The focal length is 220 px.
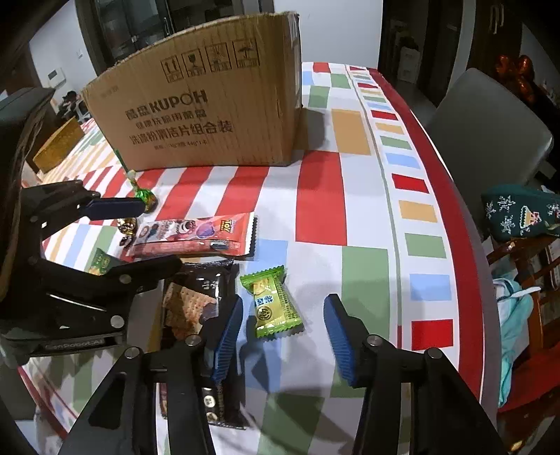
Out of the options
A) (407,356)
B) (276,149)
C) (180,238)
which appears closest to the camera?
(407,356)

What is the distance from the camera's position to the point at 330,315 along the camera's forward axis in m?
0.104

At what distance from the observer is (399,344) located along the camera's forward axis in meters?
0.120

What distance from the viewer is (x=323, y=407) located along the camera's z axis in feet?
0.346

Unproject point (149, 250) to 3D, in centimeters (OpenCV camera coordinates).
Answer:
(-11.6, 0.8, 16.2)

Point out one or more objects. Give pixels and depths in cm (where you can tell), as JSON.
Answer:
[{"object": "checked tablecloth", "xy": [350, 196], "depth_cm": 18.4}, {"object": "grey chair", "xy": [490, 126]}]

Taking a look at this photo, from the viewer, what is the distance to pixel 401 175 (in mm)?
194

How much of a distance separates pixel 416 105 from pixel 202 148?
2627 millimetres

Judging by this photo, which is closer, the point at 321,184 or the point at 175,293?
the point at 175,293

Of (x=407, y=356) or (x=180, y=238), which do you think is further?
(x=180, y=238)

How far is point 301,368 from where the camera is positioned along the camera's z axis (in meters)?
0.121

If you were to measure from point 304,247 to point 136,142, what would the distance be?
0.220 metres

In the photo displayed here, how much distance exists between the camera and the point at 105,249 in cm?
17.9

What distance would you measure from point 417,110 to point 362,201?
7.983 ft

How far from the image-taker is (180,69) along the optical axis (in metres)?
0.114

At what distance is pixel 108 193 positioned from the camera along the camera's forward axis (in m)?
0.227

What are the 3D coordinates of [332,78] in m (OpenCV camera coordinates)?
(0.104, -0.341, 0.349)

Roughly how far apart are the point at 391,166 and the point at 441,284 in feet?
0.436
